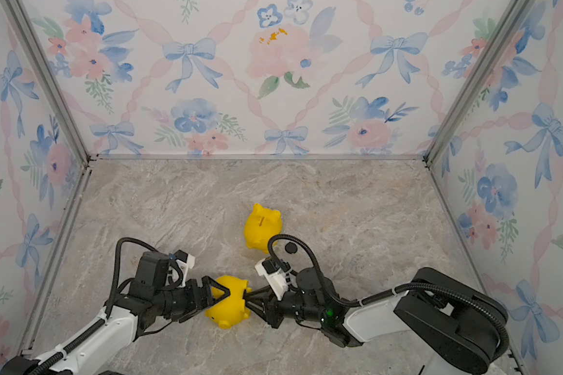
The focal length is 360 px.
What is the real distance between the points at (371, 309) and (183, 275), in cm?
38.6
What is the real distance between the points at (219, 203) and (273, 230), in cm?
22.3
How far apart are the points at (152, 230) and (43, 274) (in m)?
0.322
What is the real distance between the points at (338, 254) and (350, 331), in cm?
35.3
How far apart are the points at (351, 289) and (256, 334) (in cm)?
27.3
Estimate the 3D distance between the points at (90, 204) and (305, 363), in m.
0.759
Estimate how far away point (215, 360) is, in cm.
83.2
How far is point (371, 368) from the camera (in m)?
0.821
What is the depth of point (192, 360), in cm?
83.0
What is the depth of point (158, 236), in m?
1.039
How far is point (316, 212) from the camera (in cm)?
109.6
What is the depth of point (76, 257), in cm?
99.7
